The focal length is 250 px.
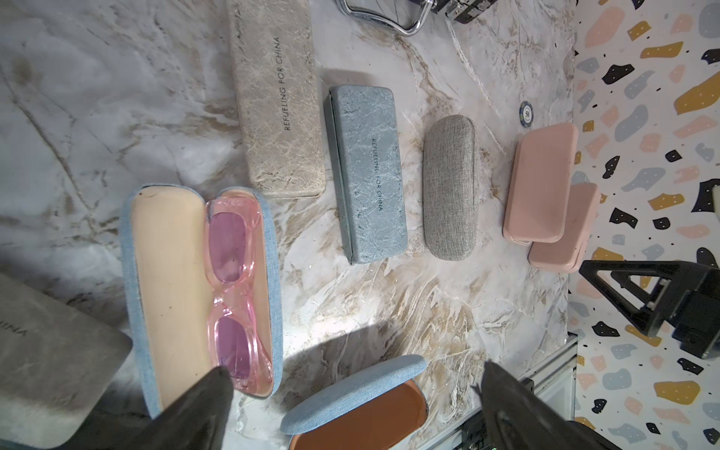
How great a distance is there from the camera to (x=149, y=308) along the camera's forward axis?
16.8 centimetres

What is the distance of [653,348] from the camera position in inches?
19.08

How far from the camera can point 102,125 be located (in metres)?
0.177

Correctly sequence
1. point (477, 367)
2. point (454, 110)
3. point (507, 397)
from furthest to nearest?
point (477, 367), point (454, 110), point (507, 397)

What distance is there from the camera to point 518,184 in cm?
39.2

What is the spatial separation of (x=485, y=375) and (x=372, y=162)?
0.193 meters

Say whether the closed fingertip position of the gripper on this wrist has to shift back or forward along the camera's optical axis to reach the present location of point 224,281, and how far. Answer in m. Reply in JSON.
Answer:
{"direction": "forward", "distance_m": 0.097}

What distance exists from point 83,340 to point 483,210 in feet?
1.441

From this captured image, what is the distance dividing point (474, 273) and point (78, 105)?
0.450 m

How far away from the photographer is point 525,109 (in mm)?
427

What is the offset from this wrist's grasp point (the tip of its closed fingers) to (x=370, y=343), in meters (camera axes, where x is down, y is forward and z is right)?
(0.070, 0.203, 0.017)

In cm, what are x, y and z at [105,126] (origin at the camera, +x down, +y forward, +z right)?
(-7.1, 17.8, -17.6)

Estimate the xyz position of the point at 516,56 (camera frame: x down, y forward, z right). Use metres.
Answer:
(-0.267, 0.406, 0.258)

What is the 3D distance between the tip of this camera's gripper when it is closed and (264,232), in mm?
120

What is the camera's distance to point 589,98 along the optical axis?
1.736 ft

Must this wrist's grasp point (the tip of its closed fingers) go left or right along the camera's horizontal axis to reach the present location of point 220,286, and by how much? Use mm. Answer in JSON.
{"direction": "left", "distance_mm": 104}

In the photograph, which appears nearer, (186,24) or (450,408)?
(186,24)

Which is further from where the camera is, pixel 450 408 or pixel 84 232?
pixel 450 408

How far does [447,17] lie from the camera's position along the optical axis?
1.068 ft

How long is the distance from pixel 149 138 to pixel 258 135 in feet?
0.263

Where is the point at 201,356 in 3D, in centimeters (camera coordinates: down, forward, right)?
(9.1, 19.9, -12.2)

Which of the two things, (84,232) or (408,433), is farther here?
(408,433)

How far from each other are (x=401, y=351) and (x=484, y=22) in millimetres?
444

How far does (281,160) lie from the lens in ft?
0.675

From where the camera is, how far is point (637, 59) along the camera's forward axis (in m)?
0.468

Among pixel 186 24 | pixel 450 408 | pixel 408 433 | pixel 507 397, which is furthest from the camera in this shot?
pixel 450 408

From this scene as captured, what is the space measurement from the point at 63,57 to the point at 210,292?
17.4 centimetres
